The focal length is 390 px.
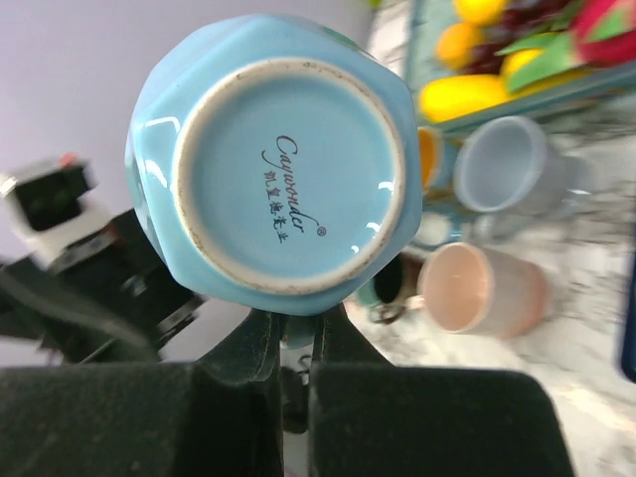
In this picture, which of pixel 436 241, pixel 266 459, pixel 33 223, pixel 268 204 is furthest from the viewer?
pixel 436 241

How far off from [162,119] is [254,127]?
20 mm

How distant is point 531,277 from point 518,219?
81 mm

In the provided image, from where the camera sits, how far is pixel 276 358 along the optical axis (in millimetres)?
80

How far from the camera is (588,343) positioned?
0.339 metres

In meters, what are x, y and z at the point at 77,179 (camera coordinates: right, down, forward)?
(-0.178, -0.045, 0.282)

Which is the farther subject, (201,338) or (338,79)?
(201,338)

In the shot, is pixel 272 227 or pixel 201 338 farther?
pixel 201 338

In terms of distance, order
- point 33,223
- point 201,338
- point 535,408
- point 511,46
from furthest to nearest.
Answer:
1. point 201,338
2. point 511,46
3. point 33,223
4. point 535,408

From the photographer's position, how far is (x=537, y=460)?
0.029 meters

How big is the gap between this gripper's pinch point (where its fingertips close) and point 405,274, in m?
0.310

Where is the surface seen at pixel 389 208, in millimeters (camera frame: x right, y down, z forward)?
(16, -8, 94)

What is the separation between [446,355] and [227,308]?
1.651 ft

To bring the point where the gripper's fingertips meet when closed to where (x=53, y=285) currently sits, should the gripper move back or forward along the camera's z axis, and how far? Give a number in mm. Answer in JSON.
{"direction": "forward", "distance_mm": 92}

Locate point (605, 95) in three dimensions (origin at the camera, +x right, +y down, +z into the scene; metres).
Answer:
(0.251, -0.128, 0.340)

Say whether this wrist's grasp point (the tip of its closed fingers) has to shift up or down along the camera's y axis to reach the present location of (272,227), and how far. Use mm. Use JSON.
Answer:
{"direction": "up", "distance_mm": 23}

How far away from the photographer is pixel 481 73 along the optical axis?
45.5cm

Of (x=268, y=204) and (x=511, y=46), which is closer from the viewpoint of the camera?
(x=268, y=204)

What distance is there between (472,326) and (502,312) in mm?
32

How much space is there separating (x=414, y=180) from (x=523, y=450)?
0.076 m

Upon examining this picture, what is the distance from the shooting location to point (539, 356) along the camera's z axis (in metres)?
0.377

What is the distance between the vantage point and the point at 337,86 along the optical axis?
3.35 inches

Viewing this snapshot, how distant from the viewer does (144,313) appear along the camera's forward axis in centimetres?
29.0

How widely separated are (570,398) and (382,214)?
0.358m

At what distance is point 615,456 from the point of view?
30.9 centimetres

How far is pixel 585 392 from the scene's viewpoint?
0.335m

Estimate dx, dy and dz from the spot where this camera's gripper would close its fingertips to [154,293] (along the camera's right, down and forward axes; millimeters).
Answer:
(-124, 22, 154)
